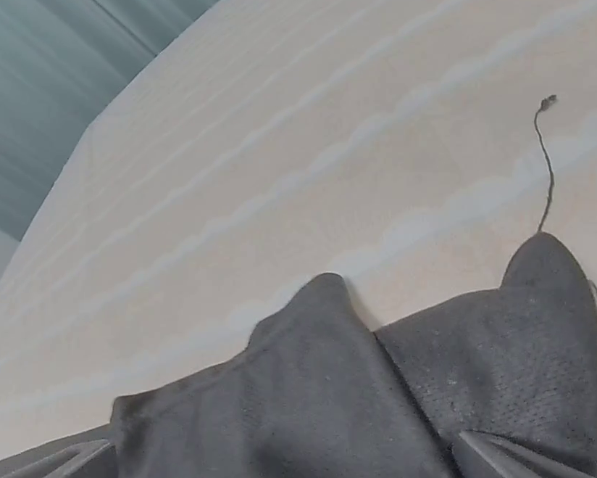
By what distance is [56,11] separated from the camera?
118.7cm

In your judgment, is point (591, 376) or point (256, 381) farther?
point (256, 381)

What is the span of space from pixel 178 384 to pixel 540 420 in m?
0.145

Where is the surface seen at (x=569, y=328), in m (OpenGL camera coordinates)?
(0.071, -0.022, -0.084)

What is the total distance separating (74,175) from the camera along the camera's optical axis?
80.4cm

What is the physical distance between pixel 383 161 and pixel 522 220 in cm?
7.4

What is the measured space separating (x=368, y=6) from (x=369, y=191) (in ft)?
0.693

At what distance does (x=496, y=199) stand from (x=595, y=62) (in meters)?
0.083

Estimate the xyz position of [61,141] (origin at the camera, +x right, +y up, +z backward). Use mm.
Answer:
(-1181, 500, -1647)

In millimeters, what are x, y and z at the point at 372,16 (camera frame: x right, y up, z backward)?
(60, 177, -273)

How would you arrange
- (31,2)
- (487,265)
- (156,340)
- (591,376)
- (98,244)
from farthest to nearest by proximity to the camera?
1. (31,2)
2. (98,244)
3. (156,340)
4. (487,265)
5. (591,376)

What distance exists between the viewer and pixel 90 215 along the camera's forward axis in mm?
469

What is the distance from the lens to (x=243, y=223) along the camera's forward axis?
0.716 feet

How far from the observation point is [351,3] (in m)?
0.318

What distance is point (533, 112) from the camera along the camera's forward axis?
137mm

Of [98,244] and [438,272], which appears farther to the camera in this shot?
[98,244]

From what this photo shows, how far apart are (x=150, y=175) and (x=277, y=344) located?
1.045 feet

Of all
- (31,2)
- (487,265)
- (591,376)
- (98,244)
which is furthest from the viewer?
(31,2)

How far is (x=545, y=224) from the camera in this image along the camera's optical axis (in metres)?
0.113

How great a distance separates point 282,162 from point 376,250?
10.3 centimetres

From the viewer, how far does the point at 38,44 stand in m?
1.271

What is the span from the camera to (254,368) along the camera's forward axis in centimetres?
13.2

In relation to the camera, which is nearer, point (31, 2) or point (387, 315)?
point (387, 315)
